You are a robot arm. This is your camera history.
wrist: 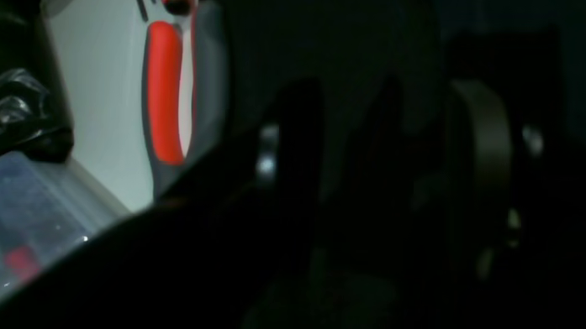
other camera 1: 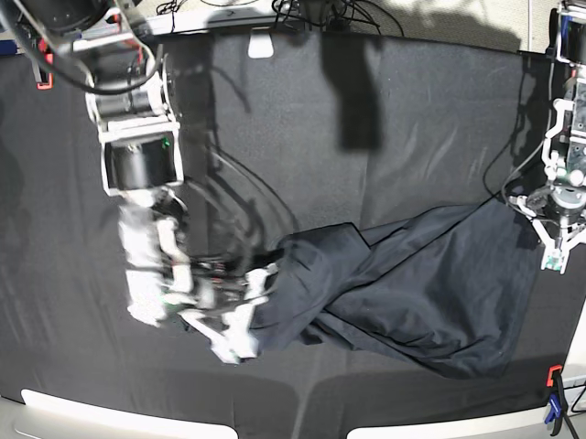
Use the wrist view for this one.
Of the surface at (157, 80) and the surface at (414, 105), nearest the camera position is the surface at (414, 105).
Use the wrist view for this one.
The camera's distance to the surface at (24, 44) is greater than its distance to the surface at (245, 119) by 14.1 centimetres.
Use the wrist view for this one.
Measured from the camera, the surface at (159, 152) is 27.3 centimetres away.
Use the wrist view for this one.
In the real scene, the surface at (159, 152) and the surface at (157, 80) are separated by 4.2 centimetres, point to point.
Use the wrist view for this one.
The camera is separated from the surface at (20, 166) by 33.9 centimetres.
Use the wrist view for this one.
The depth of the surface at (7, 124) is 35.3 centimetres.
